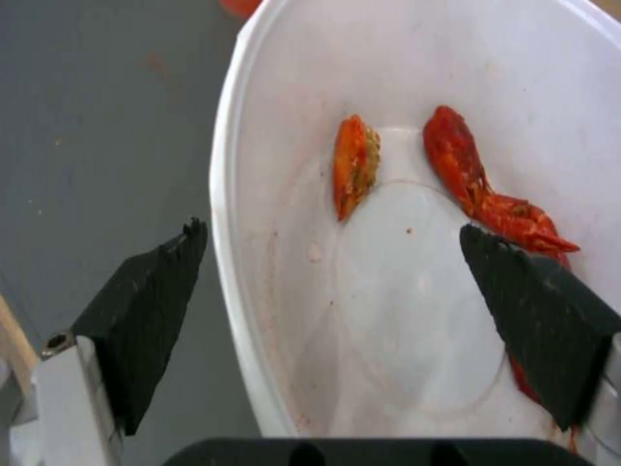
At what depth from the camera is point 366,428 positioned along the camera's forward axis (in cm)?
16.9

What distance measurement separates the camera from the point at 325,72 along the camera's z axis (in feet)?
0.613

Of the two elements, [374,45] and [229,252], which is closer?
[229,252]

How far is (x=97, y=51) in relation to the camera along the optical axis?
215 millimetres

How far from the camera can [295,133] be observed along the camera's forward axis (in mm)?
189

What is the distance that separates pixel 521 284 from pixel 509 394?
0.119 m

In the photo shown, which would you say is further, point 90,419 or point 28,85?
point 28,85

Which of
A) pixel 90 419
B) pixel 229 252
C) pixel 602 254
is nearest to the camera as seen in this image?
pixel 90 419

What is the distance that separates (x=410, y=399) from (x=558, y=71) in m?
0.167

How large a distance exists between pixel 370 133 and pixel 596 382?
156 millimetres

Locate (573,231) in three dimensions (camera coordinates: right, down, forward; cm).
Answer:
(16.2, 0.0, 19.3)

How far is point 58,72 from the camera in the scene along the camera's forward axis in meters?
0.205

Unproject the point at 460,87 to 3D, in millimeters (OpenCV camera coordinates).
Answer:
(101, -74, 214)

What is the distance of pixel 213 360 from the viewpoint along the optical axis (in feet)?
0.550

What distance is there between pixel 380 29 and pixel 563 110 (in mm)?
116

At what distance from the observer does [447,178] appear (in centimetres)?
21.5

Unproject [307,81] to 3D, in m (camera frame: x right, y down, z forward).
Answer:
(-0.002, -0.064, 0.177)

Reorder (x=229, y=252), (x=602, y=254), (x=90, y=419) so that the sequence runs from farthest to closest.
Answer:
(x=602, y=254) > (x=229, y=252) > (x=90, y=419)

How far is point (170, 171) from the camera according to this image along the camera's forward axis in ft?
0.646

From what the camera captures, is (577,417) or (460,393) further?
(460,393)

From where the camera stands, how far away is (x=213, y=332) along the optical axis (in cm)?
17.2

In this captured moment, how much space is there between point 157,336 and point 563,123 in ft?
0.759

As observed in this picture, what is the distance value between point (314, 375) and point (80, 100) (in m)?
0.197
